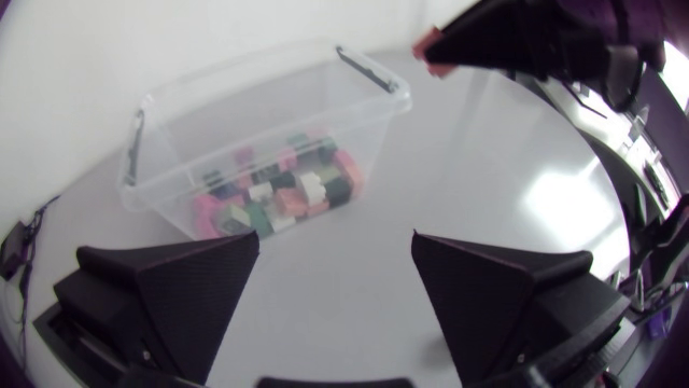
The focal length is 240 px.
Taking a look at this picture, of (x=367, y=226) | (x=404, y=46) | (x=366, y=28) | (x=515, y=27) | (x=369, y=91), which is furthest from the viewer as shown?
(x=404, y=46)

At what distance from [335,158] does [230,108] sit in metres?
0.17

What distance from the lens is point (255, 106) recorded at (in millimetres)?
326

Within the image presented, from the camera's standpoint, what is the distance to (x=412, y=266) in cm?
28.3

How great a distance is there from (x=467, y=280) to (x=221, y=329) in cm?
8.4

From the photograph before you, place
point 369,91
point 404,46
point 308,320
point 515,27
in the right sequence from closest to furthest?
1. point 515,27
2. point 308,320
3. point 369,91
4. point 404,46

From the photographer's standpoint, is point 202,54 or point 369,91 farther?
point 202,54

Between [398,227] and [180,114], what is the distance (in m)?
0.33

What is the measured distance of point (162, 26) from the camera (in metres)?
0.34

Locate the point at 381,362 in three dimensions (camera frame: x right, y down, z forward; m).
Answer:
(0.052, 0.205, 0.207)

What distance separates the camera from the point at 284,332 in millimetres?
230

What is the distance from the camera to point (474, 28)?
0.307ft

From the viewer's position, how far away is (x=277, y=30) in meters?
0.51

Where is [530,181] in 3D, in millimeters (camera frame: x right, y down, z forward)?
(390, 11, 372)

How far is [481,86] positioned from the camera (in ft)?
2.01

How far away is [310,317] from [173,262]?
0.786 ft

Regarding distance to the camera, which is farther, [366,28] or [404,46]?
[404,46]

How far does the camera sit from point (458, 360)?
58 millimetres

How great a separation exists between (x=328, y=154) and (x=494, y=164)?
356 mm

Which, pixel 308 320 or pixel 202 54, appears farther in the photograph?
pixel 202 54

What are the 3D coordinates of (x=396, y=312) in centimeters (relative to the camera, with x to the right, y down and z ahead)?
(7.2, 15.8, 24.6)

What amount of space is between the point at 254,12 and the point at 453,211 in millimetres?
567

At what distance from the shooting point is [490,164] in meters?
0.40
